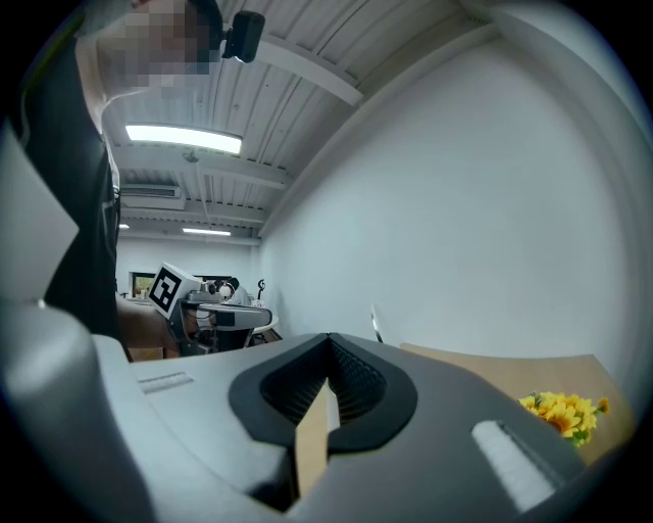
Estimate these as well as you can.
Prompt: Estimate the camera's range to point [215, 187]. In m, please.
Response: 2.783 m

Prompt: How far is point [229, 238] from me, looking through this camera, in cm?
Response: 443.5 cm

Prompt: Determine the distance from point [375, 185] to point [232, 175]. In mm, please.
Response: 2296 mm

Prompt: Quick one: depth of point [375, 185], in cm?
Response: 106.7 cm

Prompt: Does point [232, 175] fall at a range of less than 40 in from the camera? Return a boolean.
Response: False

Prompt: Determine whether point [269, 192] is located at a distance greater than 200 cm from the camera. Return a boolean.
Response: True

